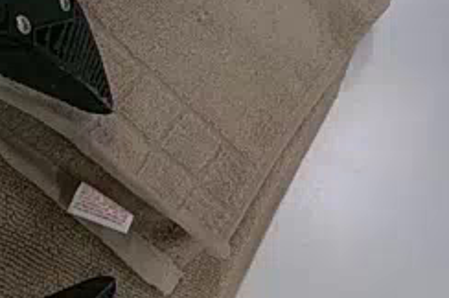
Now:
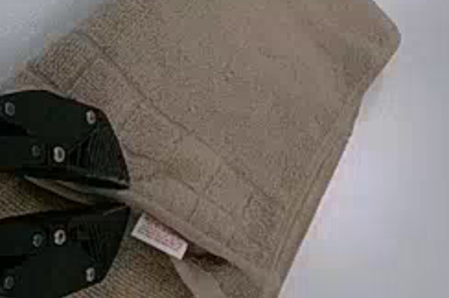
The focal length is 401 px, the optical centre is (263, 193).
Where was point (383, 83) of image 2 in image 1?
[370, 51]
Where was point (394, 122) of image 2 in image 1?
[382, 92]
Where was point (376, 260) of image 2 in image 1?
[359, 234]
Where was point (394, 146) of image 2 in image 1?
[381, 116]
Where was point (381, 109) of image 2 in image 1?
[368, 78]
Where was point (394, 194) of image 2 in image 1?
[380, 166]
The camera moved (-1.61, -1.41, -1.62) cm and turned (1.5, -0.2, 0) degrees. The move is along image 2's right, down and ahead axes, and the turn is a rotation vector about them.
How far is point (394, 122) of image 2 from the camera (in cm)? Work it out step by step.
Match in image 1: (382, 92)
Lens distortion: small
With the camera's turn undone = (382, 92) rotated by (-1.5, 0.2, 0) degrees = (383, 103)
Shift in y = 103 - 122 = -19 px
Pixels from centre = 103 - 193 = -90 px
Depth = (focal length * move down - pixels from centre * move ahead) / shift = (401 * (-1.41) - (-90) * (-1.62)) / (-19) = (-565.41 - 145.8) / (-19) = -711.21 / (-19) = 37.4 cm
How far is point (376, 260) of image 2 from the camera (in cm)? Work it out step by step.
Match in image 1: (359, 234)
Lens distortion: small
With the camera's turn undone = (359, 234) rotated by (-1.5, 0.2, 0) degrees = (361, 245)
Shift in x = 361 - 376 = -15 px
Pixels from centre = 361 - 263 = 98 px
Depth = (focal length * move right - pixels from centre * move ahead) / shift = (401 * (-1.61) - 98 * (-1.62)) / (-15) = (-645.61 - (-158.76)) / (-15) = -486.85 / (-15) = 32.5 cm
